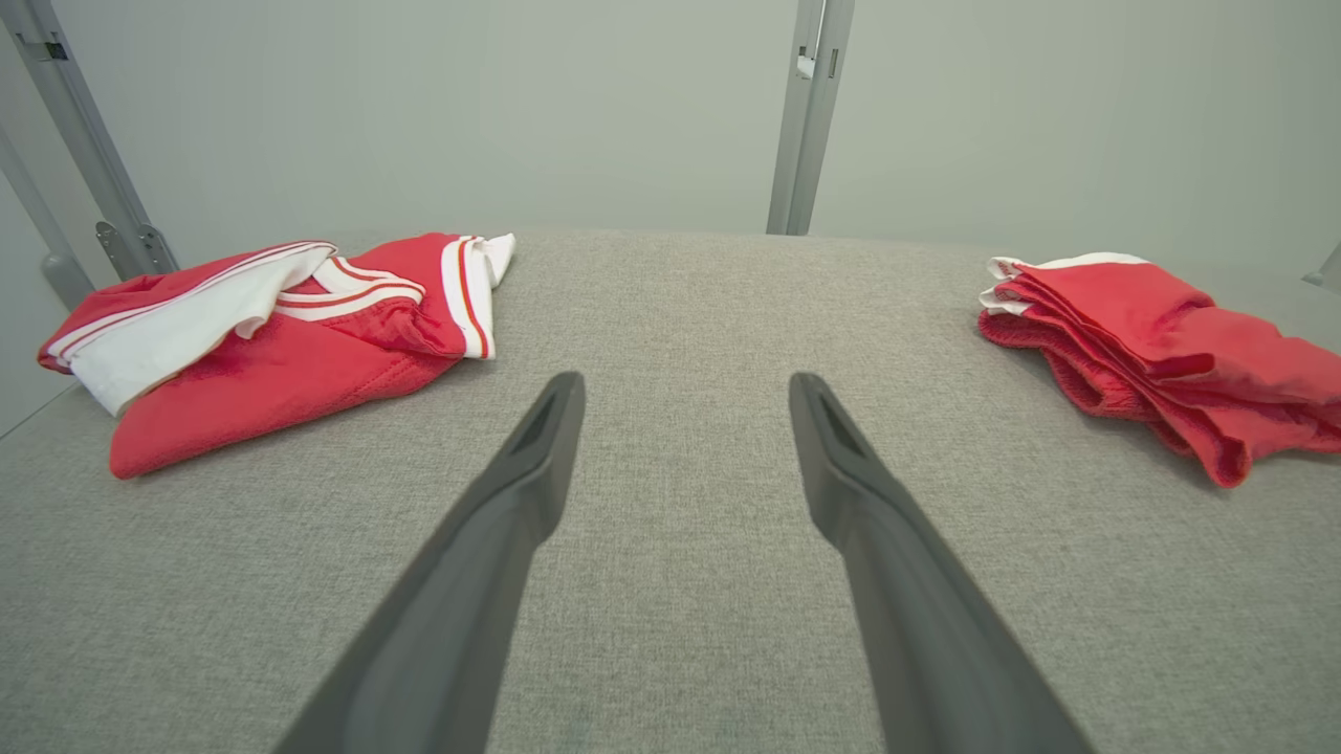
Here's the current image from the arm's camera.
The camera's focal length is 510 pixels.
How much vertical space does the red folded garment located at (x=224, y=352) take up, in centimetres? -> Approx. 3.6 cm
